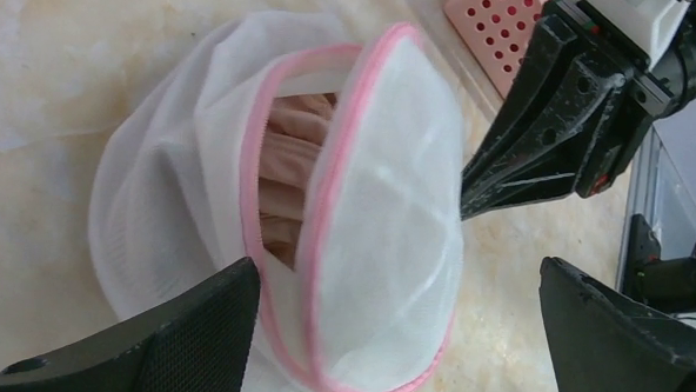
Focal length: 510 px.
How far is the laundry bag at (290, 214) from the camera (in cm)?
19.4
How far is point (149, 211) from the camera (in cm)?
17.8
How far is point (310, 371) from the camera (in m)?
0.16
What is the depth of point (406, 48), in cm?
17.3
